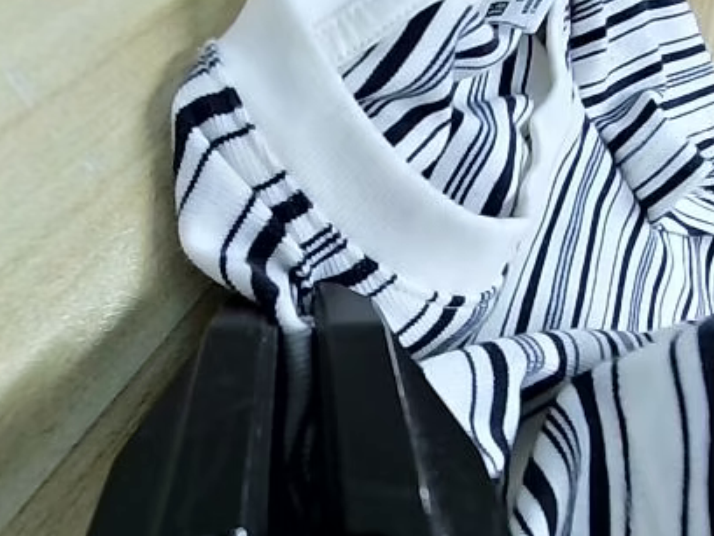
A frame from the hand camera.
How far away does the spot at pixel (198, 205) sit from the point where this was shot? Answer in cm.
8.6 cm.

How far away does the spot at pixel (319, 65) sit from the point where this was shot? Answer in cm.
9.5 cm.

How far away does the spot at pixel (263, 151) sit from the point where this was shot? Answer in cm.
9.2 cm.

